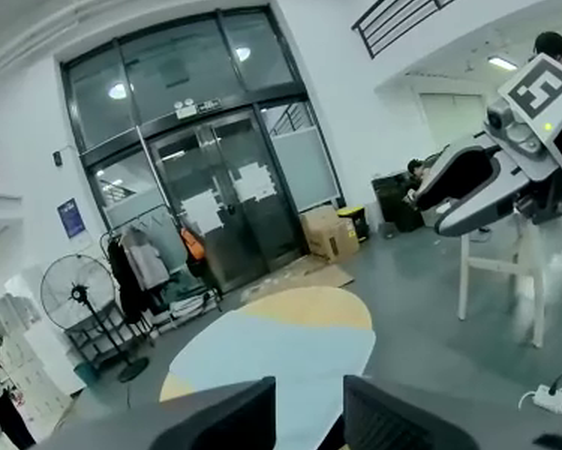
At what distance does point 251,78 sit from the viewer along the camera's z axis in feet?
11.17

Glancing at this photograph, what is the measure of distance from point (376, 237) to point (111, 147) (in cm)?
392.2

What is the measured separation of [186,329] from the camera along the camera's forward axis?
8.477 feet

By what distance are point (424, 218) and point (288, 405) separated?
323.9 centimetres

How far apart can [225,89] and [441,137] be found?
4.31 metres

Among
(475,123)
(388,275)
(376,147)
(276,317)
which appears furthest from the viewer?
(475,123)

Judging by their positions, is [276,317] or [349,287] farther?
[349,287]

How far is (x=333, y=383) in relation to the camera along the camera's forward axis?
0.32 m

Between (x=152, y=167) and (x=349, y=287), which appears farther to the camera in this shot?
(x=152, y=167)

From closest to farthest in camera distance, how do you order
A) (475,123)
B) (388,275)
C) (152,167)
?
(388,275)
(152,167)
(475,123)

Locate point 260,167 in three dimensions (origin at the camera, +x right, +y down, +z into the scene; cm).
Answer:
(-31.5, -86.2, 340.0)

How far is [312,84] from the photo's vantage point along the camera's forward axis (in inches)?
130.95

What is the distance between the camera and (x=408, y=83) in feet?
12.51

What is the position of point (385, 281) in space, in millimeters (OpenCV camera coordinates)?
(968, 501, 1897)

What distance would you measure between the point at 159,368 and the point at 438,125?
630.2 centimetres

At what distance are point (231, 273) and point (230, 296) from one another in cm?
34.3

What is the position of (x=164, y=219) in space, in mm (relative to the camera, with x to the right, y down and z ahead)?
(-1571, -106, 2943)

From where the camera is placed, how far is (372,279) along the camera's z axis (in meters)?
2.01

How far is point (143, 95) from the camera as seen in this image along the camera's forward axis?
300.0 cm

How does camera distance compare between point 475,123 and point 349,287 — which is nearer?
point 349,287

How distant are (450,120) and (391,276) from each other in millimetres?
4723

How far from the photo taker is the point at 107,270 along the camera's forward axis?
8.008 ft

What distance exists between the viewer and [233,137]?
3297 mm
